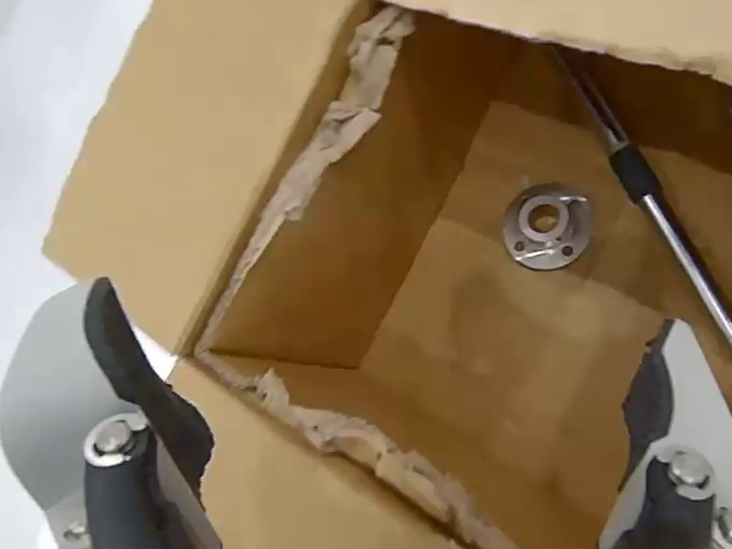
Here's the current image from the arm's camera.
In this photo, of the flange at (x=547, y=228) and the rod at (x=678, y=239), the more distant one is the flange.
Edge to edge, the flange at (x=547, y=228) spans 5.6 cm.
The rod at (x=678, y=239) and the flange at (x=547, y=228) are 7.6 cm apart.
